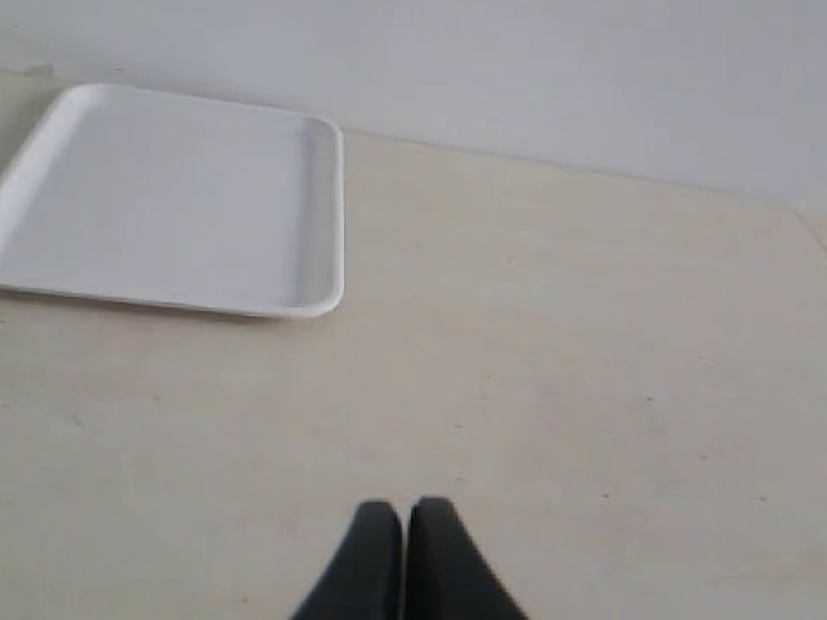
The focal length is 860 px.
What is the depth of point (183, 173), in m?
0.562
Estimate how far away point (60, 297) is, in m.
0.436
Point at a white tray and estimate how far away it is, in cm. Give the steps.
Location: (153, 199)
Edges: (1, 180), (343, 218)
Apparent size = √((343 − 1)² + (218 − 180)²) = 344 px
True size ≈ 19.6 cm
Distance from the camera = focal length × true size / apparent size = 860 × 19.6 / 344 = 49.0 cm
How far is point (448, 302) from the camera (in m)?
0.500
